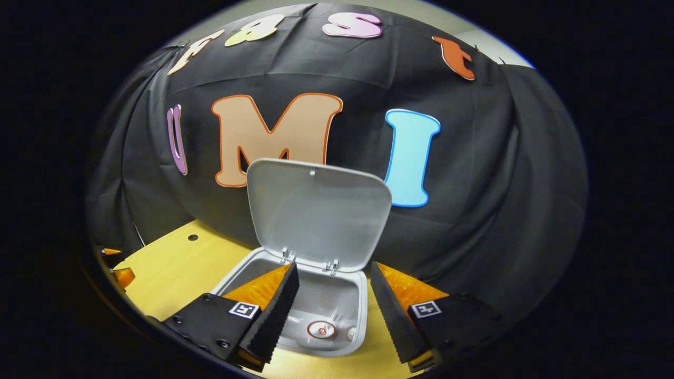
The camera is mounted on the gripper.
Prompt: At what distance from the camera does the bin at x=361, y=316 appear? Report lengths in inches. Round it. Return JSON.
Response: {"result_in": 7}

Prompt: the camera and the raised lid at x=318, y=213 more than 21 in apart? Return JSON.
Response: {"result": false}

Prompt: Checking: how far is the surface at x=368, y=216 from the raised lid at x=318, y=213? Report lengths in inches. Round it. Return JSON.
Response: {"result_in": 3}

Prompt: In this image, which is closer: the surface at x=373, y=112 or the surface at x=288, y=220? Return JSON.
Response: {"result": "surface at x=288, y=220"}

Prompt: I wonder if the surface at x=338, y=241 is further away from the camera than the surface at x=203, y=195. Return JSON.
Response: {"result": false}

